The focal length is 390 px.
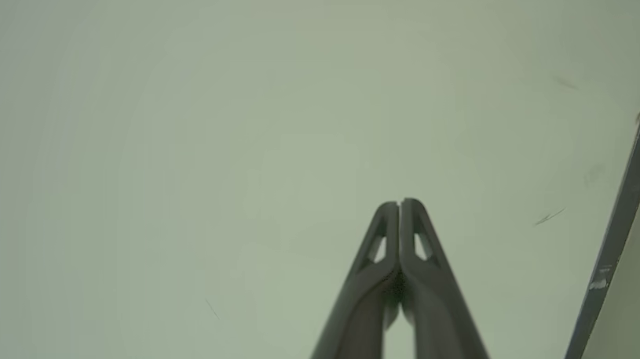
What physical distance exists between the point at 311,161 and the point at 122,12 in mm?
276

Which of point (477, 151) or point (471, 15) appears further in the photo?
point (477, 151)

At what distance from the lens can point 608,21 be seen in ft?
1.464

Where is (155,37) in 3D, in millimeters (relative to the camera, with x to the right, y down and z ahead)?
(-183, -161, 478)

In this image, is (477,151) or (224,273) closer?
(477,151)

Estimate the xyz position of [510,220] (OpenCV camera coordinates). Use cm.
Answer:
(32.8, 7.0, 63.0)

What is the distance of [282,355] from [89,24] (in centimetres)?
68.0

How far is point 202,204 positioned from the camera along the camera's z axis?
0.612 meters

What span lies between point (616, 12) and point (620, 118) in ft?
0.532

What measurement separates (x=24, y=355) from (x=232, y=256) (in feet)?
1.600

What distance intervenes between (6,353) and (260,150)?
676 mm

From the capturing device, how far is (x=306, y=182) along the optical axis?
59.1 cm

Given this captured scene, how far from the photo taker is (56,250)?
25.57 inches

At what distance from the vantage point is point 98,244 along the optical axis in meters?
0.646

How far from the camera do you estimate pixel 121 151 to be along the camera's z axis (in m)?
0.557

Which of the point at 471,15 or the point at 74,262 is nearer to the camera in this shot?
the point at 471,15

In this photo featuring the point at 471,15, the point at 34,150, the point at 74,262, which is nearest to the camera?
the point at 471,15

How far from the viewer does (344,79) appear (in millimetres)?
503

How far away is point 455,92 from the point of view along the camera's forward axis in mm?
506

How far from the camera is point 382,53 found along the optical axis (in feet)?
1.583

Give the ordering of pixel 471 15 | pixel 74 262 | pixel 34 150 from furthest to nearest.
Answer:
pixel 74 262 > pixel 34 150 > pixel 471 15

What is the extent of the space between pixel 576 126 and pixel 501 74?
0.510 feet

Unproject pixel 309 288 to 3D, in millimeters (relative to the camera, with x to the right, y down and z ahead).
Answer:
(-17, 201, 721)
